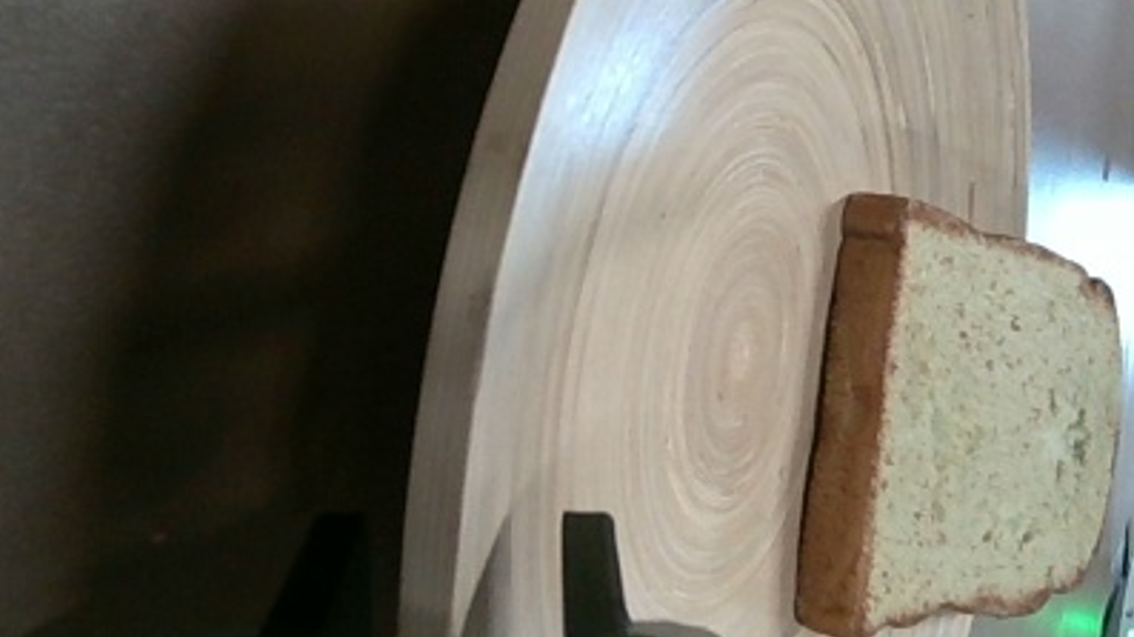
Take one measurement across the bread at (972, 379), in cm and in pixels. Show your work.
Actual size ≈ 10.7 cm
Opposite edges: (941, 612), (992, 235)
Apparent size = √((992 - 941)² + (612 - 235)²) = 380 px
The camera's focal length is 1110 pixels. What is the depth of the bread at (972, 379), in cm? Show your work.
Distance from the camera = focal length · actual size / apparent size = 1110 · 10.7 / 380 = 31.3 cm
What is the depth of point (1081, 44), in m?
0.697
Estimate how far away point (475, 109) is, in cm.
19.2
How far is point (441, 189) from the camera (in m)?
0.187
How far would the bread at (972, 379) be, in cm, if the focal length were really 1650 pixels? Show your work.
Distance from the camera = focal length · actual size / apparent size = 1650 · 10.7 / 380 = 46.5 cm
